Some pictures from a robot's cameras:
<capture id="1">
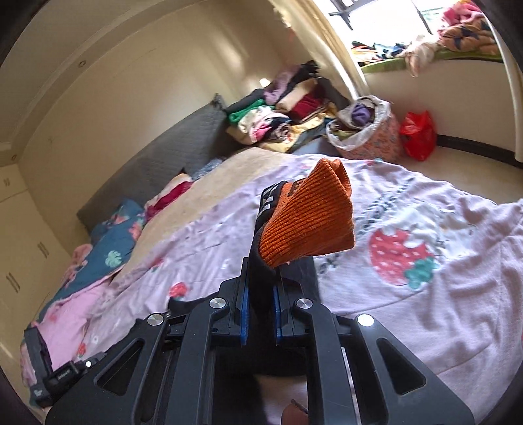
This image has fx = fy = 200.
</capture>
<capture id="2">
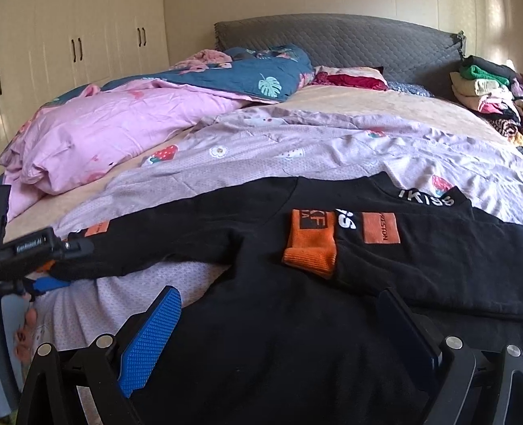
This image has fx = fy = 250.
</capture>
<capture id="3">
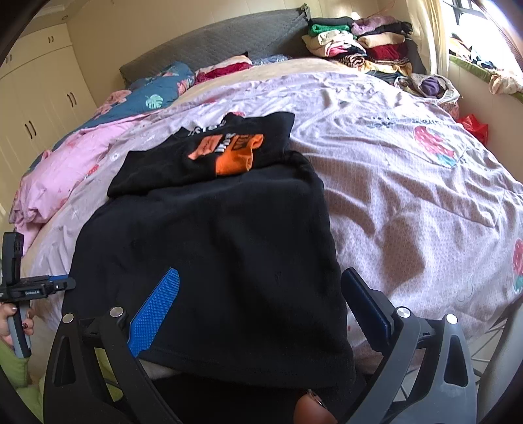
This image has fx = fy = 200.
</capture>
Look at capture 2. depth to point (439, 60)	4 feet
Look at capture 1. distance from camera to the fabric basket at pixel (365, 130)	4 feet
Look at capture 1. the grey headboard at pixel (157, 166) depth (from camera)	6 feet
